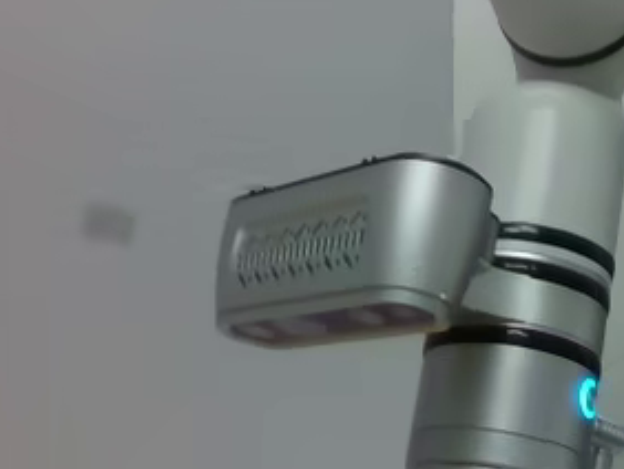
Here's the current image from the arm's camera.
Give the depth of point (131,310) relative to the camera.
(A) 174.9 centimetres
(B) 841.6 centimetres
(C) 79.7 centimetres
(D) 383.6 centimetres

C

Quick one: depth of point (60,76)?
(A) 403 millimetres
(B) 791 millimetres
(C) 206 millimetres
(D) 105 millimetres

B

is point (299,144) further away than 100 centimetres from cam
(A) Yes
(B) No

B

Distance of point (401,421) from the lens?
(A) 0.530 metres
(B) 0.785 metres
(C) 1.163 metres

B

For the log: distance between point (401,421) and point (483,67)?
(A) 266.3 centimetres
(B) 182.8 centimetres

B

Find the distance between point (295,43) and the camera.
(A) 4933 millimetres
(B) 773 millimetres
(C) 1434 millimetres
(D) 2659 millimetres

B

